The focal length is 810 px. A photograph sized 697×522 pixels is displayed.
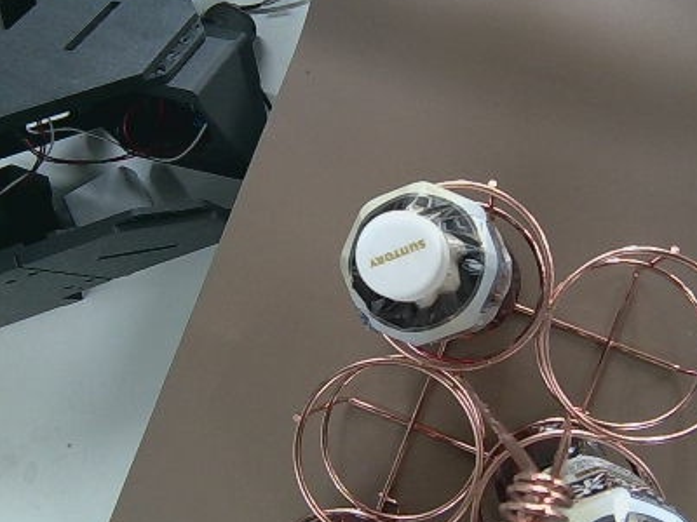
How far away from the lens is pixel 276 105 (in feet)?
1.657

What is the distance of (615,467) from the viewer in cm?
34.2

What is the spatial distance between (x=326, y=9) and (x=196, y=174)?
0.172 meters

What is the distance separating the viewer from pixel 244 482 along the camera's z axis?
488 millimetres

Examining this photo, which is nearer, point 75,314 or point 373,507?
point 373,507

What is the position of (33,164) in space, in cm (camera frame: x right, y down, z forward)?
(-21.5, -6.6, 56.9)

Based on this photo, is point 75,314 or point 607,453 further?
point 75,314

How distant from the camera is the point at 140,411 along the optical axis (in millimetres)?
605

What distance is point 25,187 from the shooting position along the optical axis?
606mm

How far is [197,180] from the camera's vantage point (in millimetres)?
612

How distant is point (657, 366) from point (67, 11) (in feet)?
1.367

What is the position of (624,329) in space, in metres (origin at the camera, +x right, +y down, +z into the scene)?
(0.160, 0.040, 0.460)

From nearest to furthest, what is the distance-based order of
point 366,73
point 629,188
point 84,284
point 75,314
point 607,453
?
point 607,453 < point 629,188 < point 366,73 < point 84,284 < point 75,314

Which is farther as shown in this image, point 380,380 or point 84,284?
point 84,284

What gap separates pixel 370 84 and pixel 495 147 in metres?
0.086

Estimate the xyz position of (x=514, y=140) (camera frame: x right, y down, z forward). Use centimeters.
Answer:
(9.9, -7.2, 48.0)

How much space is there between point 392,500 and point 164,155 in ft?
0.931

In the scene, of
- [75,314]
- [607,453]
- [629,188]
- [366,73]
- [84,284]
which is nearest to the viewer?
[607,453]

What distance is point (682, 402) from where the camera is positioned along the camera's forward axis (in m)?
0.449

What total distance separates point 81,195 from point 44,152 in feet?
0.195

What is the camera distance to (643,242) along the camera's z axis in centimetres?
46.3

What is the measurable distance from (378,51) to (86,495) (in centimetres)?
38.5

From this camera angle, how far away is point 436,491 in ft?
1.540
